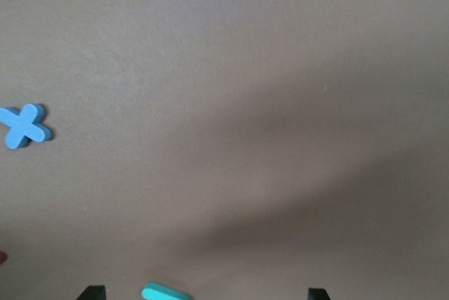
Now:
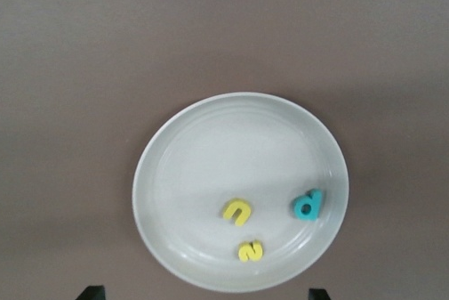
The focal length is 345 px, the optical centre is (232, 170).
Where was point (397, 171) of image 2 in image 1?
out of view
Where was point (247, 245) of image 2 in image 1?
out of view
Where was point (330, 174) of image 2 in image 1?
out of view
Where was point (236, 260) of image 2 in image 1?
out of view
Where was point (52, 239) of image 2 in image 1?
[427, 218]
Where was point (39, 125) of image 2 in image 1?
[402, 28]
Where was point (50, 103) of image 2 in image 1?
out of view
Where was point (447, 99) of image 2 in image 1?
out of view
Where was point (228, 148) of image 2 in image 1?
out of view
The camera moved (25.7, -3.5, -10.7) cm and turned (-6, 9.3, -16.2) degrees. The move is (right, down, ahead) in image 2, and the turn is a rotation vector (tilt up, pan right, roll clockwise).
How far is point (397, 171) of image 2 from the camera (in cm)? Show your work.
In image 1: out of view, so can't triangulate
Estimated depth: about 34.1 cm
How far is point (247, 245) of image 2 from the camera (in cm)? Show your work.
In image 1: out of view, so can't triangulate
Estimated depth: about 34.7 cm
